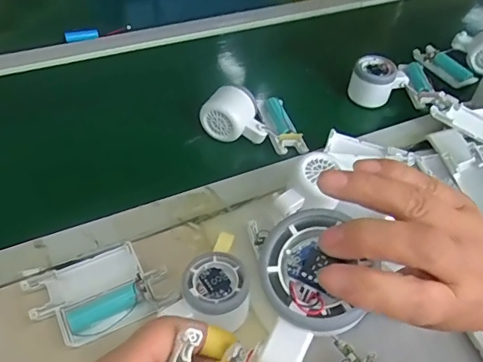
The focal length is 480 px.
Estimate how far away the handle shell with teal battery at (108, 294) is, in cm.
44.8
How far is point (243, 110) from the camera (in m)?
0.590
